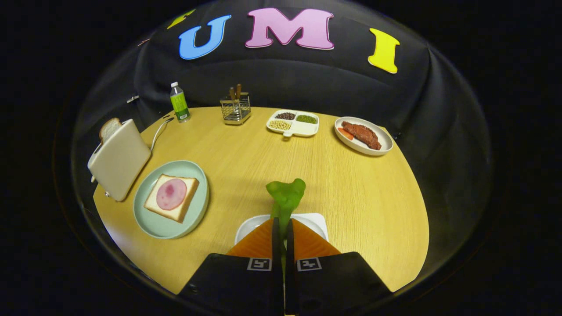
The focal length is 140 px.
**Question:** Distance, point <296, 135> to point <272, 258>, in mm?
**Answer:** I get 374 mm.

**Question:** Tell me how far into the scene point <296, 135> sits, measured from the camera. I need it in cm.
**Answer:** Maybe 40.7 cm.

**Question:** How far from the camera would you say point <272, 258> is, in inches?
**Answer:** Depth: 2.9 in.

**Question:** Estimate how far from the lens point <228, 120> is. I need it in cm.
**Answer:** The camera is 43.2 cm from point <228, 120>.

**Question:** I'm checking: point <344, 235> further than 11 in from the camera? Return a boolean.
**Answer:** false

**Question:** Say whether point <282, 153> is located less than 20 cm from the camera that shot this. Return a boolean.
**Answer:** false

